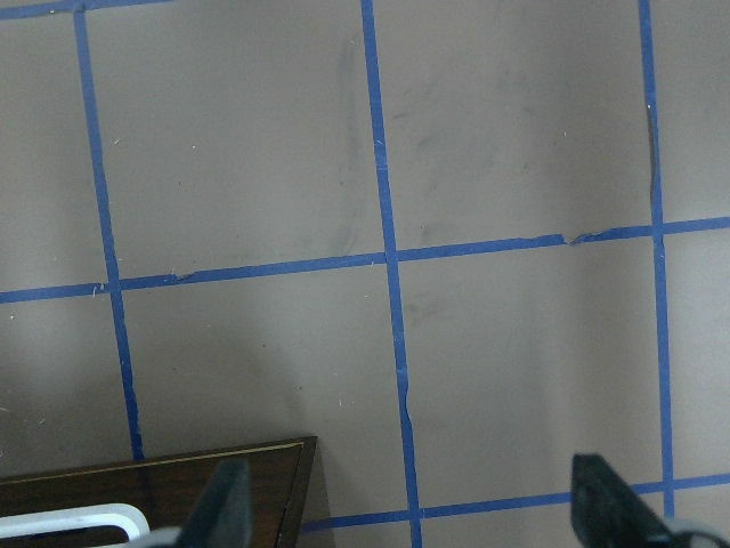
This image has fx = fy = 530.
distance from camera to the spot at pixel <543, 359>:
0.480 metres
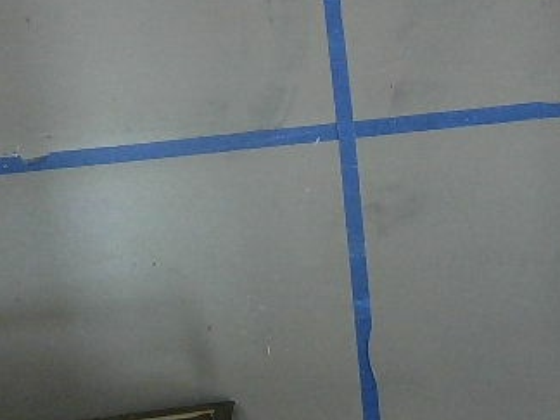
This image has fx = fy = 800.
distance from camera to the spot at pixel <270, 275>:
0.483 metres
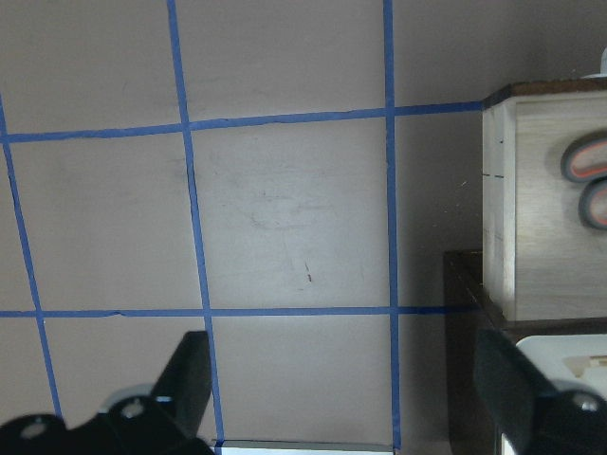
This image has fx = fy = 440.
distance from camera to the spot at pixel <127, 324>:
0.590 metres
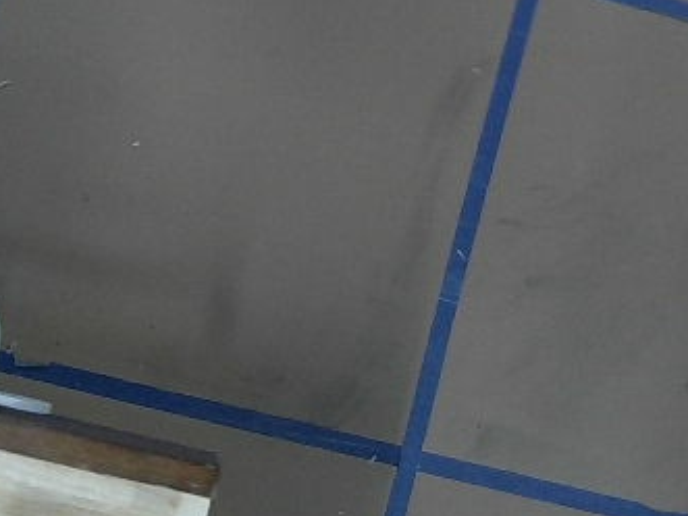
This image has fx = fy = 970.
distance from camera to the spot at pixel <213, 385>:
0.446 metres
